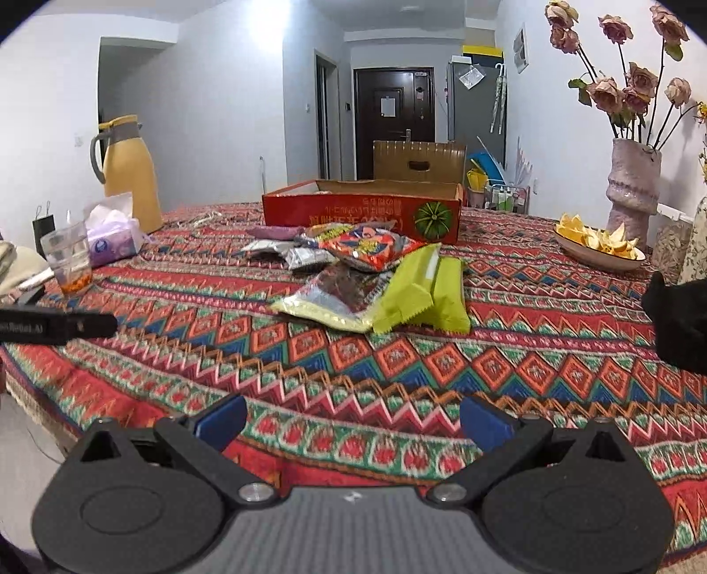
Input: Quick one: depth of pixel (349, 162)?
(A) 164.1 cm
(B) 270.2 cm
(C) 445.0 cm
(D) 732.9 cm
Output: C
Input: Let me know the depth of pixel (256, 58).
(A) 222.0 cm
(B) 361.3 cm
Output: A
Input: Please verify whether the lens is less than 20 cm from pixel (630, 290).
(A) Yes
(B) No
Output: B
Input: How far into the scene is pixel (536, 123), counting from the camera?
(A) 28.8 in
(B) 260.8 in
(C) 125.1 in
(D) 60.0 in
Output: D
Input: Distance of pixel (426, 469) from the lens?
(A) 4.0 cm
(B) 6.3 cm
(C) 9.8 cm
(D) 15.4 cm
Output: D
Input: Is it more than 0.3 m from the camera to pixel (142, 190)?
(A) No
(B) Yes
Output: B
